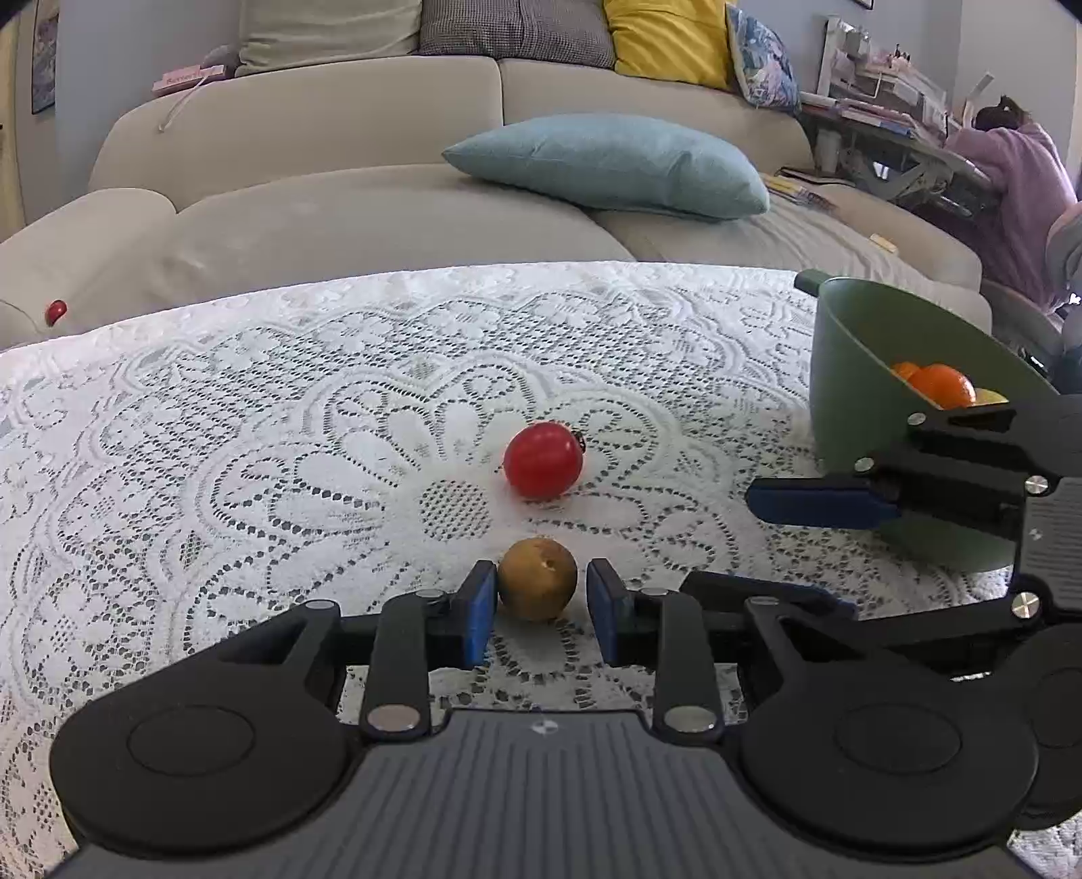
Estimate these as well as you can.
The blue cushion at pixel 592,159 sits 23.3 in from the camera.
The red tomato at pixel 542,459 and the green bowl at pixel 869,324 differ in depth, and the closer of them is the red tomato.
